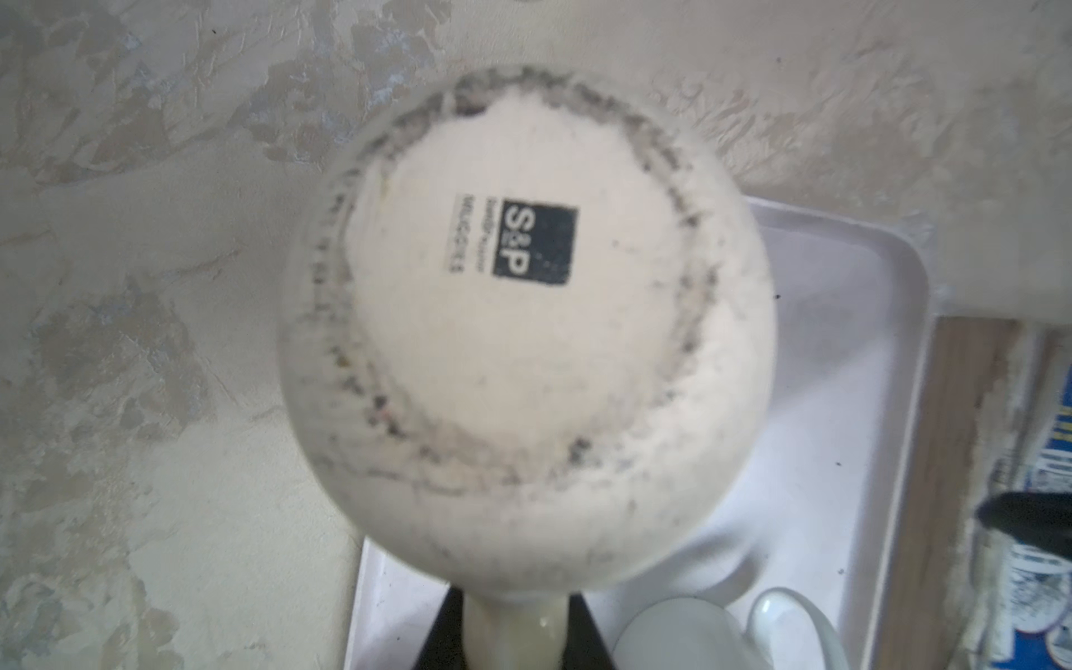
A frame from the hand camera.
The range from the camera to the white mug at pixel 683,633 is 186 mm.
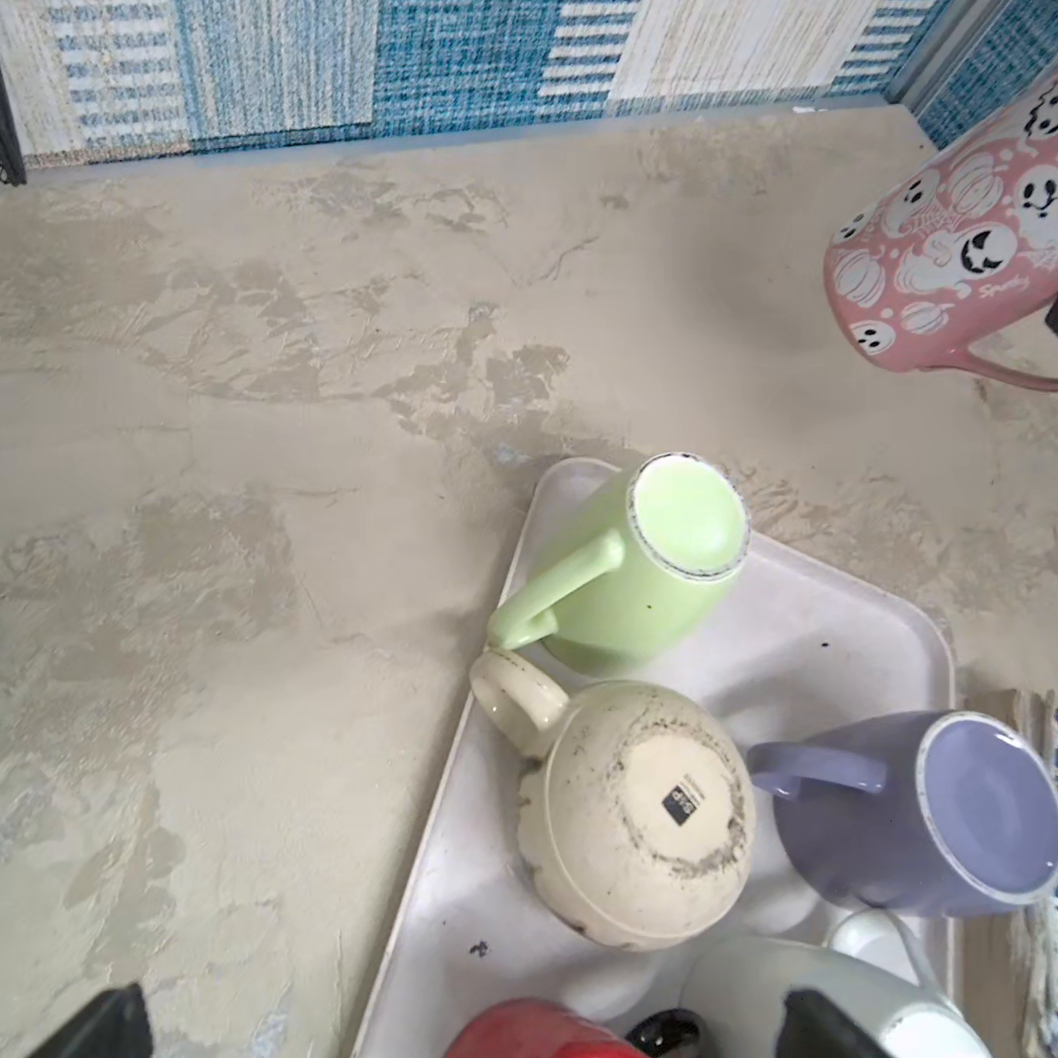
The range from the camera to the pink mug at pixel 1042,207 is 288 mm.
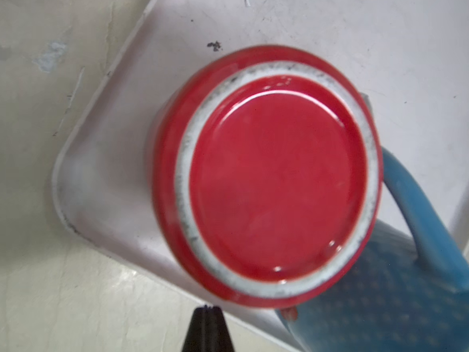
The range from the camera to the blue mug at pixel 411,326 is 92 mm.
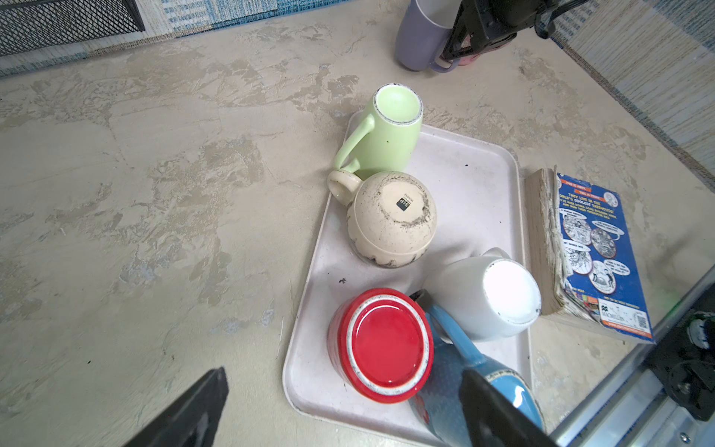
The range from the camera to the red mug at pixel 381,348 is 204 mm.
